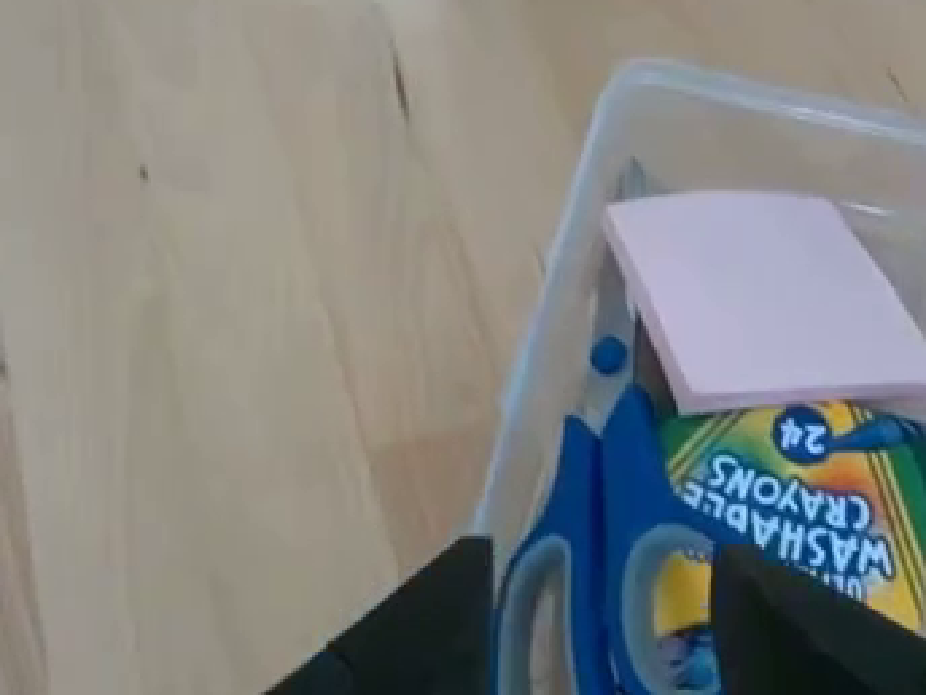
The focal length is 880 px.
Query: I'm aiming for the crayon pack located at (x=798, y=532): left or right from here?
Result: The crayon pack located at (x=798, y=532)? right.
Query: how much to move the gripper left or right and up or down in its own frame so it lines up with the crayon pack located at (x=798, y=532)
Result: Move 56 mm right and 36 mm down.
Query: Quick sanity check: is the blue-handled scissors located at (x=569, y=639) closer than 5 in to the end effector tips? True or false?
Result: true
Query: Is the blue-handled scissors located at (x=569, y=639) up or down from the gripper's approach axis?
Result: Go down.
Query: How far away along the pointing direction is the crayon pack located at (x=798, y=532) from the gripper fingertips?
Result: Still 93 mm.
